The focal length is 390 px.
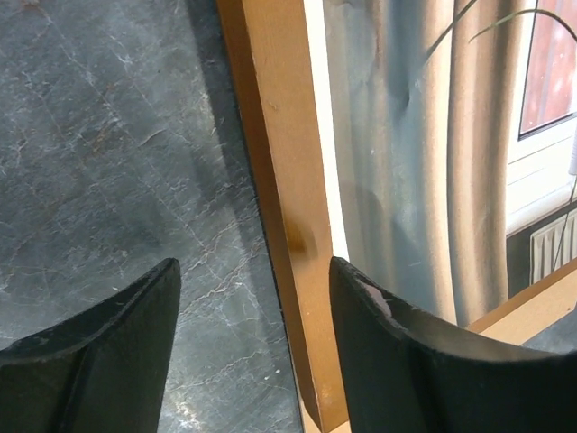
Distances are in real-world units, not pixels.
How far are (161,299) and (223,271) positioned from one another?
0.058 meters

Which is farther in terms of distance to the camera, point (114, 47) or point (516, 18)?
point (516, 18)

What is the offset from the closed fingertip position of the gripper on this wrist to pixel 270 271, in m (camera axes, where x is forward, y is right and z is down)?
(0.037, 0.004, 0.007)

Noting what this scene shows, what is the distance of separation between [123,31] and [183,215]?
6.7cm

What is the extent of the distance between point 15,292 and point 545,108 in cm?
26.4

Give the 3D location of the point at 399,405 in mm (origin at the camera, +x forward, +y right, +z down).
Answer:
(75, 21, 36)

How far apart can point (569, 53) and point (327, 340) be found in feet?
0.625

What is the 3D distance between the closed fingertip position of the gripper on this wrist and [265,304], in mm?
51

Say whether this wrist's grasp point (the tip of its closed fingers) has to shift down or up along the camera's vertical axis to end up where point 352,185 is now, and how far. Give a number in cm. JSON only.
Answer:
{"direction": "up", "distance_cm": 3.3}

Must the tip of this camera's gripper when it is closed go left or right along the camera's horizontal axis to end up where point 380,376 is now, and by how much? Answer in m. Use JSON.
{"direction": "right", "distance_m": 0.034}

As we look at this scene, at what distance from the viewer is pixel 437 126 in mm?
188

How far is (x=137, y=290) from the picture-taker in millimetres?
106

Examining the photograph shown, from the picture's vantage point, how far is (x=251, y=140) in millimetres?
142

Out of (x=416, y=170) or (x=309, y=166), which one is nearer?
(x=309, y=166)

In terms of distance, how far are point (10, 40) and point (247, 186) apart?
9.1 cm

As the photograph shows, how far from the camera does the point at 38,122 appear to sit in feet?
0.368

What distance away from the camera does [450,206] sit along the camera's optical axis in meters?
0.212

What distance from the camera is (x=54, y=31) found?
0.346ft

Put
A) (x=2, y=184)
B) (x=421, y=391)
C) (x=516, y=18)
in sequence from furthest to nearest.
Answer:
(x=516, y=18)
(x=2, y=184)
(x=421, y=391)

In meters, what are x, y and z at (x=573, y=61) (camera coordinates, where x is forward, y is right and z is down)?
(0.214, 0.148, -0.081)

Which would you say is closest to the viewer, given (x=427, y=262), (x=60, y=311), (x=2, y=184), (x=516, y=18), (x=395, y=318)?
(x=395, y=318)

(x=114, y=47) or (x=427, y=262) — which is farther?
(x=427, y=262)

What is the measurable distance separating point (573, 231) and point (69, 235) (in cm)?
30.4

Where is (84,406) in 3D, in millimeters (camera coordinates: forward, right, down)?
(64, -35, 32)

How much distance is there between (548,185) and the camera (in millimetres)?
246

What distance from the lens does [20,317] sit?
134mm

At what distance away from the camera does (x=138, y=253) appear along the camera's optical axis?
14.7 centimetres
